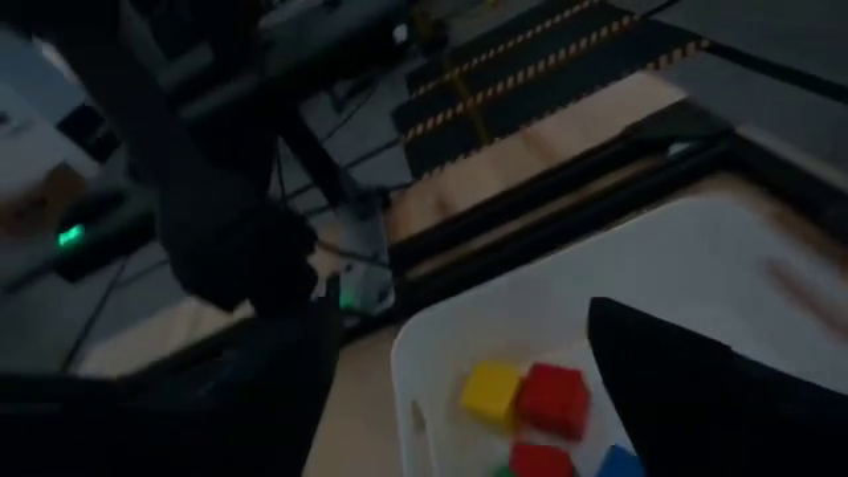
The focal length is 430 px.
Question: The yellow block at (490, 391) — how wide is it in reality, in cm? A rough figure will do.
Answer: 3

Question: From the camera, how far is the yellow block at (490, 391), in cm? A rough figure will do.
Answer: 25

